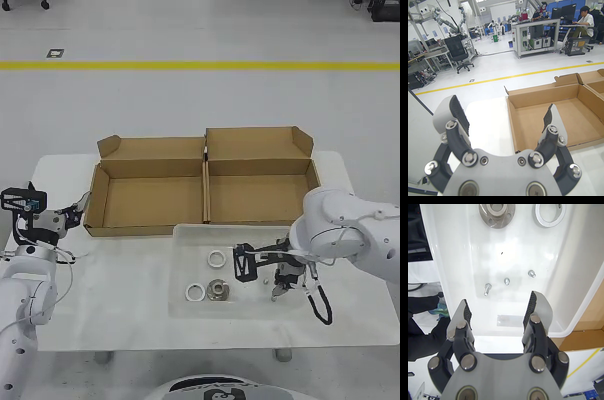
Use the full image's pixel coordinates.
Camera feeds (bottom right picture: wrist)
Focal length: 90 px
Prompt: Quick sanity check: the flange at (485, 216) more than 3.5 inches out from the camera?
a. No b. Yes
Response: b

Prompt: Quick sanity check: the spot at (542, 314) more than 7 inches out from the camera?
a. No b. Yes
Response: a

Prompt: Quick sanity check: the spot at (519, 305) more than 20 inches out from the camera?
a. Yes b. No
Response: b

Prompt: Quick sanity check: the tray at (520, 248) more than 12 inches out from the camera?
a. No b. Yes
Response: a

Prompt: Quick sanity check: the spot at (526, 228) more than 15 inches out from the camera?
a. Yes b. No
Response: b

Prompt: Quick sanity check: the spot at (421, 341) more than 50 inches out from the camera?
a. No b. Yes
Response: a

